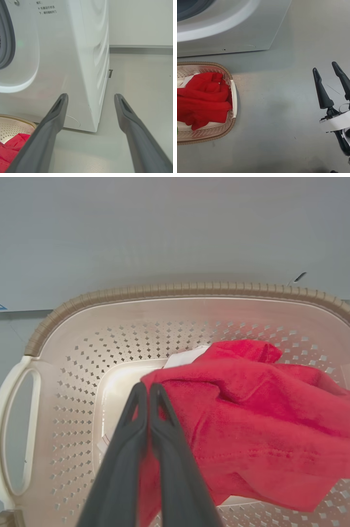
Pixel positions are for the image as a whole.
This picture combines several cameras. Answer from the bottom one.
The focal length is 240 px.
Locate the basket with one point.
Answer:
(204, 290)

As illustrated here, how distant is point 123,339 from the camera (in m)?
0.21

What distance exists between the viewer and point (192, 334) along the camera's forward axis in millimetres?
199

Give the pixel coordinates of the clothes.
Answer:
[262, 430]

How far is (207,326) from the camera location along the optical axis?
0.19 meters

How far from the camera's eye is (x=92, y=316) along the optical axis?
0.594 feet

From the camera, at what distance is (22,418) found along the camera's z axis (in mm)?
245

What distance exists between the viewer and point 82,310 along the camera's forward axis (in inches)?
6.85
